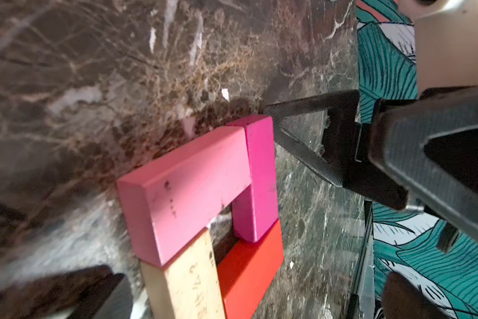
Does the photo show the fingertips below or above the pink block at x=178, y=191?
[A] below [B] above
A
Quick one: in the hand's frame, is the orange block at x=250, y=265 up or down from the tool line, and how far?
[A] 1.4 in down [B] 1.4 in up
A
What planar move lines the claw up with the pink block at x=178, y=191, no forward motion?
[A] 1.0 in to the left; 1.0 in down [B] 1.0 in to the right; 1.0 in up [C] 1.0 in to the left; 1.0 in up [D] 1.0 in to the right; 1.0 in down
C
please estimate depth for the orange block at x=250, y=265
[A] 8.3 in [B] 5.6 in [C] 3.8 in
B
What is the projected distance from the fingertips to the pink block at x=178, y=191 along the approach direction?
0.7 in.
